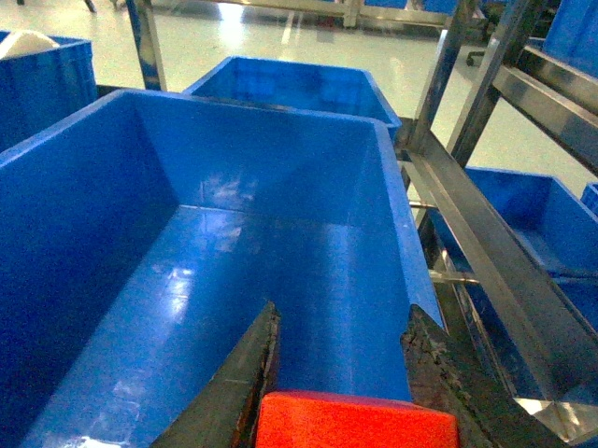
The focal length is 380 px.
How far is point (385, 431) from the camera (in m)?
0.063
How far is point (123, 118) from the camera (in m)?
0.479
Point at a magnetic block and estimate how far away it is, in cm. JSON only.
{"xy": [355, 423], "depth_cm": 6.2}
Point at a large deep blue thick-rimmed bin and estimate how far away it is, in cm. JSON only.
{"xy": [234, 253], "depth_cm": 50.8}
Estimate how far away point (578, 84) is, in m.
0.601
